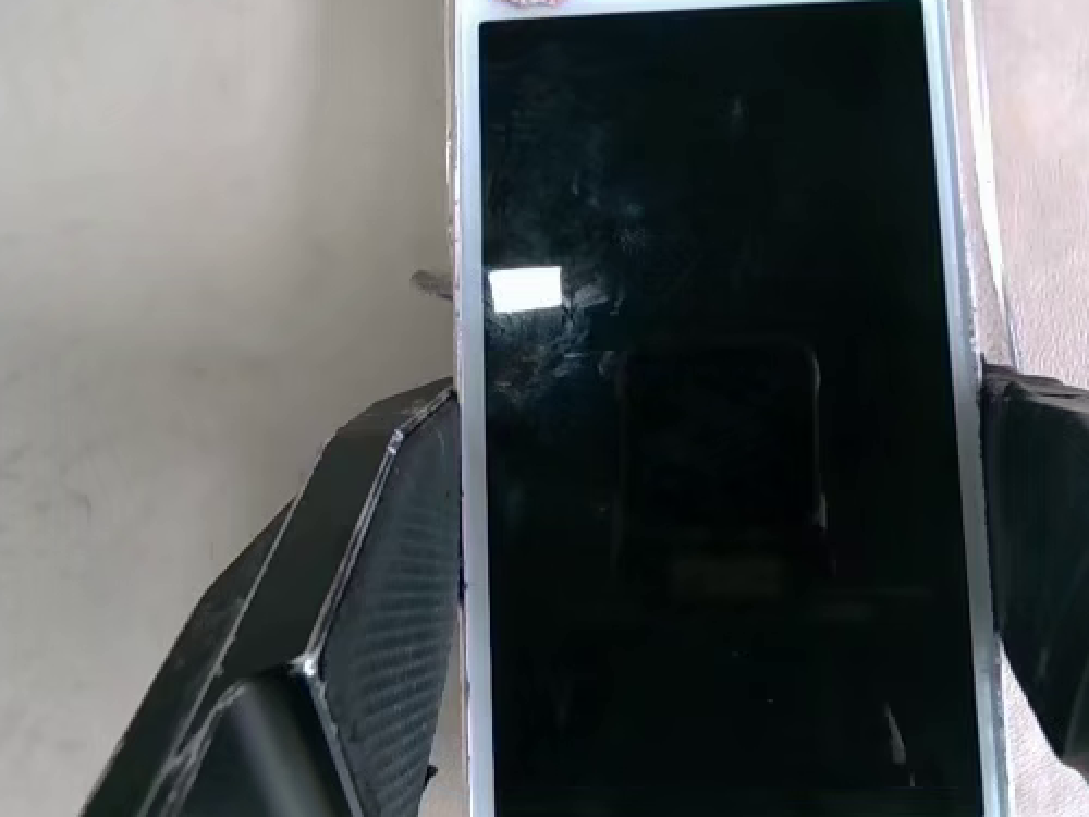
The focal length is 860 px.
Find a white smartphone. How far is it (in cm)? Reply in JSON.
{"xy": [728, 617], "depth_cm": 8.9}
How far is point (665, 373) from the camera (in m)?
0.092
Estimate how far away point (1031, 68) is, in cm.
11.2
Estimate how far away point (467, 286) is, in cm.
9.5
